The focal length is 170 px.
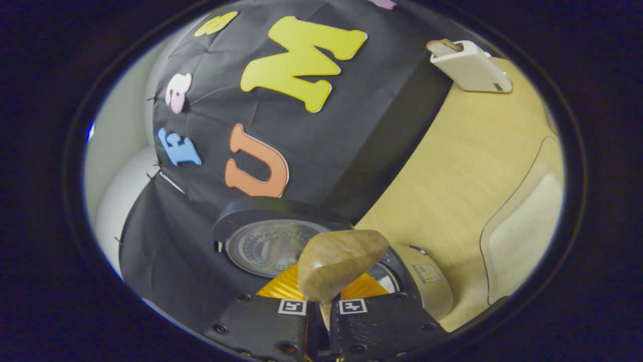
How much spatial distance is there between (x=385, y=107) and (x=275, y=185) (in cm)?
48.3

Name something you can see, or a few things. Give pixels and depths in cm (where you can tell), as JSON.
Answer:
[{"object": "wooden spoon", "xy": [339, 264], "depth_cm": 7.1}, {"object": "lid", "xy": [271, 246]}, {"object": "tabletop", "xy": [452, 166], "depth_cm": 31.3}]

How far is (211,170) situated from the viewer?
59.5cm

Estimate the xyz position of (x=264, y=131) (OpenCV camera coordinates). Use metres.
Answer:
(-0.168, -0.234, 0.474)

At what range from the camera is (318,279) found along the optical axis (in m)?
0.074

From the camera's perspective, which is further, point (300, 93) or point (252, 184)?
point (252, 184)

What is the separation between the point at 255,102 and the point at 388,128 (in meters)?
0.416

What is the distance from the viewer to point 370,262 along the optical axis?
73 millimetres

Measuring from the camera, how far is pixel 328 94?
379 millimetres

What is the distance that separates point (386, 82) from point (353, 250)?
1.626 feet

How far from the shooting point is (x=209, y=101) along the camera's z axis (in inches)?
15.55

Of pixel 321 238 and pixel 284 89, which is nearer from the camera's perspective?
pixel 321 238

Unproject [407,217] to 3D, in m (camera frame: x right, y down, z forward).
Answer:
(0.258, 0.067, 0.423)

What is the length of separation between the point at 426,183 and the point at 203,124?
789 millimetres

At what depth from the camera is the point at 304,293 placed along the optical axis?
77 mm

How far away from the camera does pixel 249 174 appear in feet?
1.930

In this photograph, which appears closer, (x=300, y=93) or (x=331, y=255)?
(x=331, y=255)

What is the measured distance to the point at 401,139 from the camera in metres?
0.458
